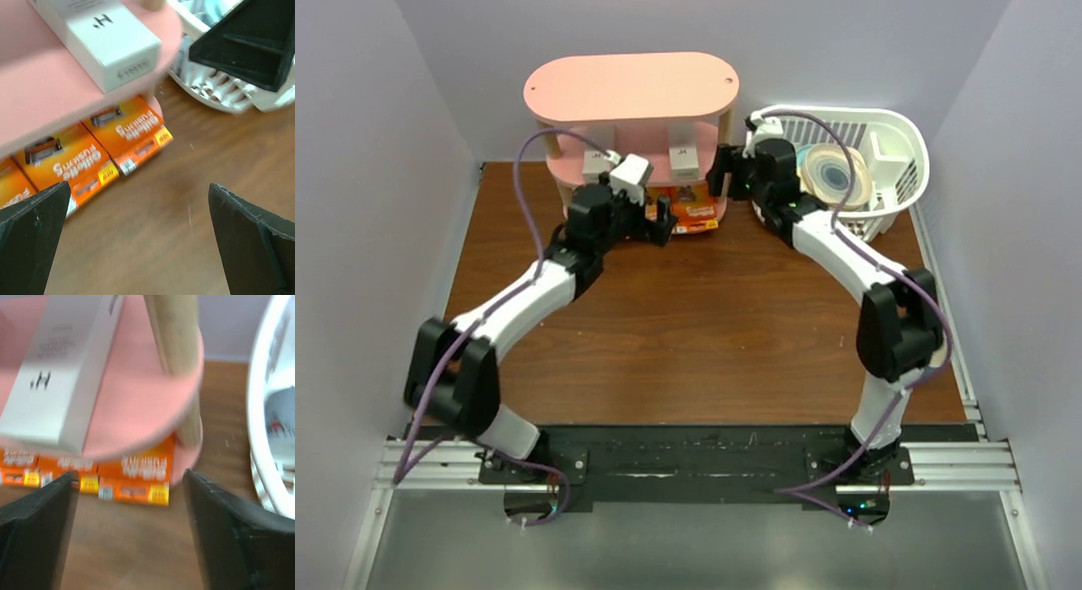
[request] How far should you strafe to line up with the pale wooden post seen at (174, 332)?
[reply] Approximately 26 millimeters right.
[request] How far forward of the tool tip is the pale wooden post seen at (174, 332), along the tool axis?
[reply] It's 65 millimeters.
